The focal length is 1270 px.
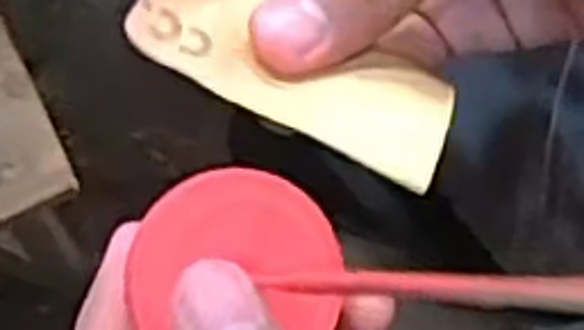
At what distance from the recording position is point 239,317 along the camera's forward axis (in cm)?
21.0

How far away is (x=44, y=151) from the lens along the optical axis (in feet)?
1.683

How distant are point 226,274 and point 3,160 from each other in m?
0.318

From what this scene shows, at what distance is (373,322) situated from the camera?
24.5 cm

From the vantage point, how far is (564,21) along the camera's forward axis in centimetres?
27.8

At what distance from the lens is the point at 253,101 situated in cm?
23.3

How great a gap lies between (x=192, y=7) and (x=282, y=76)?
0.021 m

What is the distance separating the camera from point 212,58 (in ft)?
0.770

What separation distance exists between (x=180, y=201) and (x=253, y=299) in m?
0.022

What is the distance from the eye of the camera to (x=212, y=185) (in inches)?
8.70

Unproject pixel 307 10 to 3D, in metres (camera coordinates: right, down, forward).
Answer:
(0.003, -0.029, 0.240)

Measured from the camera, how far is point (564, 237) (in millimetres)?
637

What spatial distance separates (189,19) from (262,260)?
49 mm

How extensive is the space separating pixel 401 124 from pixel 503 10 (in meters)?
0.052

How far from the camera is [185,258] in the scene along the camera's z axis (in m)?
0.216

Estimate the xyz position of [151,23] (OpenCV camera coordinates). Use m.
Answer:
(-0.026, -0.026, 0.233)

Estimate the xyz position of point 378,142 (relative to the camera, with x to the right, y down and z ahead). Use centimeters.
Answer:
(1.6, -0.4, 23.7)
